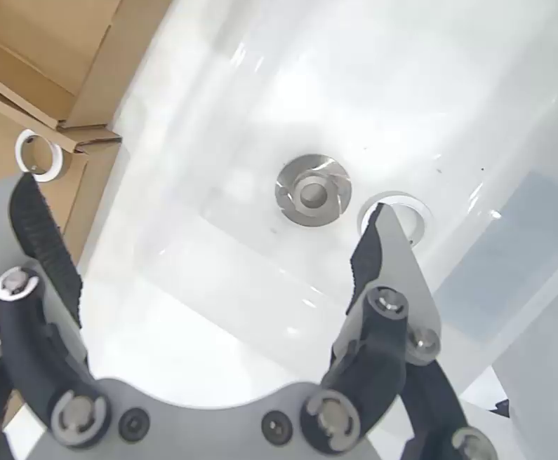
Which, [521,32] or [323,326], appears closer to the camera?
[521,32]

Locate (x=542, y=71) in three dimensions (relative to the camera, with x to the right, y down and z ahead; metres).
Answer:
(0.177, -0.105, 0.242)

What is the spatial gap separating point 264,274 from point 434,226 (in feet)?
0.439

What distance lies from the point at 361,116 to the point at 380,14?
0.229ft

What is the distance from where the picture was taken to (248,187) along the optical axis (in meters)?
0.273

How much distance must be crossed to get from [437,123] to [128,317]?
0.311 m

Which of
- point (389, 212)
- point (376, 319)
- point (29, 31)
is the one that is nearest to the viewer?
point (376, 319)

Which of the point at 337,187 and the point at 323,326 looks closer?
the point at 337,187

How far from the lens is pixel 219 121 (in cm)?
25.6

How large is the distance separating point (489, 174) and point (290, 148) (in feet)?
0.460

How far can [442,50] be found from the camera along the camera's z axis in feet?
0.784

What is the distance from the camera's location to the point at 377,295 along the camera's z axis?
0.096m

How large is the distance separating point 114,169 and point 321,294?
0.207 m

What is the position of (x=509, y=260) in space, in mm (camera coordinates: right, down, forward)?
(168, 21, 284)

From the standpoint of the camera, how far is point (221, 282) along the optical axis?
30.1 centimetres

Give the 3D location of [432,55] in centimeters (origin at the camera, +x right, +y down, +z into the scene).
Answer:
(10.5, -12.0, 24.0)

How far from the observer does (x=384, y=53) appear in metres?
0.240

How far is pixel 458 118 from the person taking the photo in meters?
0.253

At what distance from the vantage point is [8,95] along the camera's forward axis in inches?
7.33

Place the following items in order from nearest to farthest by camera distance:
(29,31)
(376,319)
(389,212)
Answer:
1. (376,319)
2. (389,212)
3. (29,31)

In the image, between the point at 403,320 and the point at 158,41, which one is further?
the point at 158,41

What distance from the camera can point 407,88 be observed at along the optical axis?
24.7cm

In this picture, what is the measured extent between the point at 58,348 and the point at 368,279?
86 millimetres
